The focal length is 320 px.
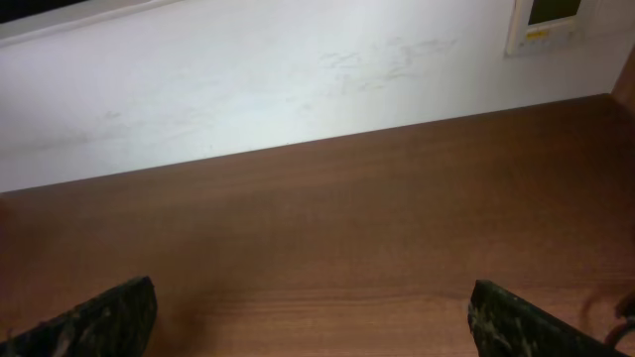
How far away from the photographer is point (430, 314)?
46.3 cm

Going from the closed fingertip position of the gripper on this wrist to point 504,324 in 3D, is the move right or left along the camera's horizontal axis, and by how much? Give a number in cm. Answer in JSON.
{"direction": "right", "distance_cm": 4.7}

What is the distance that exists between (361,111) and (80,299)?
691 millimetres

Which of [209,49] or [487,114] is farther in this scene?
[487,114]

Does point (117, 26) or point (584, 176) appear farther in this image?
point (117, 26)

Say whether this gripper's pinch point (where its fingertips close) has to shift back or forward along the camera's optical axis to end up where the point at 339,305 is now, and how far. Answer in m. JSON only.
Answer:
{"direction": "forward", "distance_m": 0.406}

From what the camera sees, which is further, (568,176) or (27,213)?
(27,213)

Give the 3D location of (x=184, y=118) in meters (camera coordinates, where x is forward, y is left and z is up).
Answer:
(0.756, 0.307, 0.139)

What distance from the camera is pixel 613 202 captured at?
518mm

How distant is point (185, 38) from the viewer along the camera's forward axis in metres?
0.621

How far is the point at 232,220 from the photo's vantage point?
0.673m

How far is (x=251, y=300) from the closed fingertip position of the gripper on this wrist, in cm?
48.7

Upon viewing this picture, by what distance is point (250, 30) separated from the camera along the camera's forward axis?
60.9cm

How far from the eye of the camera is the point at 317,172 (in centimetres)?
71.6

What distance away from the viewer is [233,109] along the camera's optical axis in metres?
0.736

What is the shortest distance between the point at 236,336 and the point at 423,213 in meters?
0.377

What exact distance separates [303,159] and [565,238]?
51.0 cm

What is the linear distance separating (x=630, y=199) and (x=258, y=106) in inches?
27.59

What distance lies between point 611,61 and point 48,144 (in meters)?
1.298

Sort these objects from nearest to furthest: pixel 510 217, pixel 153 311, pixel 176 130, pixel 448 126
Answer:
pixel 153 311 → pixel 510 217 → pixel 448 126 → pixel 176 130

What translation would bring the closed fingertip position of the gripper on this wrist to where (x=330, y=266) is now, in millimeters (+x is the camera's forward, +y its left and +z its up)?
(456, -28, -117)

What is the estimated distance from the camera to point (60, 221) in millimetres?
797

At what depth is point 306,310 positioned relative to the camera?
1.664 feet

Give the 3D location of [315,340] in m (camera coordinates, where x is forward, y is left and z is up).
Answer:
(0.473, -0.001, -0.240)

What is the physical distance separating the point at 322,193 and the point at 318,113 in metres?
0.196

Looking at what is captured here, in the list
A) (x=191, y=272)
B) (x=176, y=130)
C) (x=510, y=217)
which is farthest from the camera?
(x=176, y=130)

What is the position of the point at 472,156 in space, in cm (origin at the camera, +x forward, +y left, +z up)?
(65.1, -32.1, 4.3)
